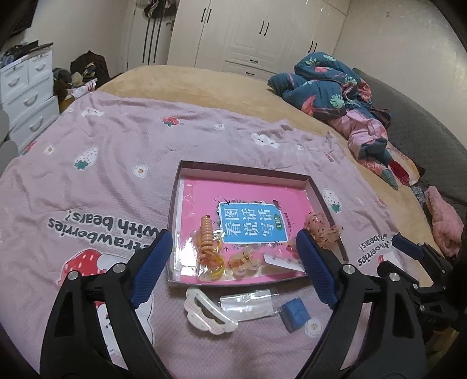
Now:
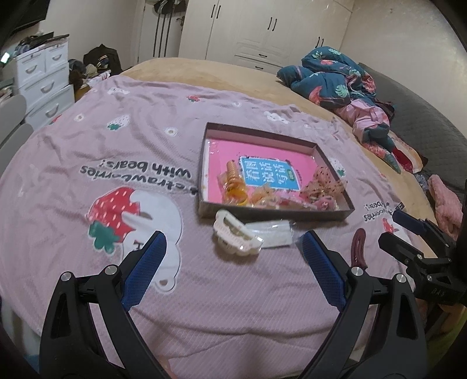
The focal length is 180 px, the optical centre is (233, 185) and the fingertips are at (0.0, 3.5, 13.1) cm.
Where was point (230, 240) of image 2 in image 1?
[202, 324]
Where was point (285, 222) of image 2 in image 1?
[266, 291]
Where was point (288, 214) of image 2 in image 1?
[270, 284]
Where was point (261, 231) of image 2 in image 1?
[238, 306]
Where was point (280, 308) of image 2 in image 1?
[256, 375]
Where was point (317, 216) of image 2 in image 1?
[304, 281]
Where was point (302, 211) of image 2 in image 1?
[286, 280]
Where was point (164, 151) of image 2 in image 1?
[130, 201]
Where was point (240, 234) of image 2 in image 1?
[213, 317]
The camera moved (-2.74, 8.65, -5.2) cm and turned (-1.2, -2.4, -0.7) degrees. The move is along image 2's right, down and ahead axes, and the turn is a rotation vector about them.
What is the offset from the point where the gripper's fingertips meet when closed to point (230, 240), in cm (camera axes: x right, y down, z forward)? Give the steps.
Match in image 1: (202, 324)
Lens distortion: too large to triangulate
Estimated depth ≈ 21.5 cm
Right of the camera = (x - centre x) · depth / focal length = (230 - 233) · 21.5 / 180 = -0.4 cm
Down from the camera = (y - centre y) · depth / focal length = (240 - 185) · 21.5 / 180 = 6.6 cm
Offset = (right, down, depth) - fingertips = (-0.4, 6.6, 21.5) - (0.0, 3.5, 13.1) = (-0.4, 3.1, 8.4) cm
Would the fingertips close on that exact spot? no
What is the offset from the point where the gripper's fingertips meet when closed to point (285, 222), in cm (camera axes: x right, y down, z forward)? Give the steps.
Match in image 1: (266, 291)
Lens distortion: too large to triangulate
Estimated depth ≈ 26.7 cm
Right of the camera ≈ 8.2 cm
Down from the camera ≈ 5.6 cm
Offset = (right, down, depth) - fingertips = (8.2, 5.6, 26.7) - (0.0, 3.5, 13.1) = (8.2, 2.1, 13.6) cm
Would the fingertips close on that exact spot? no
